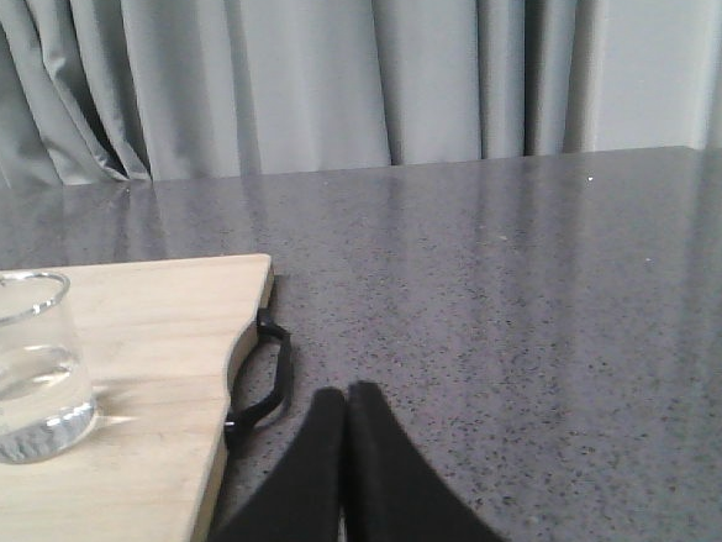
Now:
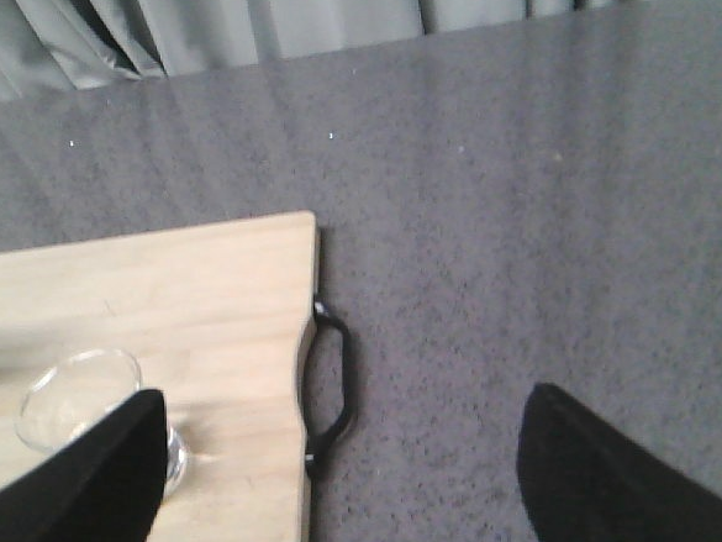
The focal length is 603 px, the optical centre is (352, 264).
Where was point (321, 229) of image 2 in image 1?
[276, 274]
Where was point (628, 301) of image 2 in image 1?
[566, 330]
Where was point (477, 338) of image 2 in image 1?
[417, 352]
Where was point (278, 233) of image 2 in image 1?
[233, 267]
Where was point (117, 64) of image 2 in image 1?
[108, 164]
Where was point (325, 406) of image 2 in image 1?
[255, 398]
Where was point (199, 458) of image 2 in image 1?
[111, 419]
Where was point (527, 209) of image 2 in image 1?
[474, 268]
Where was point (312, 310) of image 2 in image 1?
[256, 319]
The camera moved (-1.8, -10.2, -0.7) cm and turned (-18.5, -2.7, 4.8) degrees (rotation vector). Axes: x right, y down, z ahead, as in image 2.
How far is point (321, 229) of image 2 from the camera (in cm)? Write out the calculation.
In image 1: (276, 274)
Lens distortion: small
Without the rotation = (276, 274) rotated by (18.5, 2.7, -4.8) degrees = (295, 80)
Shift in y = 80 - 229 = -149 px
Pixels from centre = 80 - 264 = -184 px
Depth = (focal length * move down - pixels from centre * move ahead) / shift = (603 * (-10.2) - (-184) * (-0.7)) / (-149) = (-6150.6 - 128.8) / (-149) = -6279.4 / (-149) = 42.1 cm
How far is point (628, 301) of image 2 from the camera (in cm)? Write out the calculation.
In image 1: (566, 330)
Lens distortion: small
Without the rotation = (566, 330) rotated by (18.5, 2.7, -4.8) degrees = (601, 112)
Shift in y = 112 - 301 = -189 px
Pixels from centre = 112 - 264 = -152 px
Depth = (focal length * move down - pixels from centre * move ahead) / shift = (603 * (-10.2) - (-152) * (-0.7)) / (-189) = (-6150.6 - 106.4) / (-189) = -6257 / (-189) = 33.1 cm
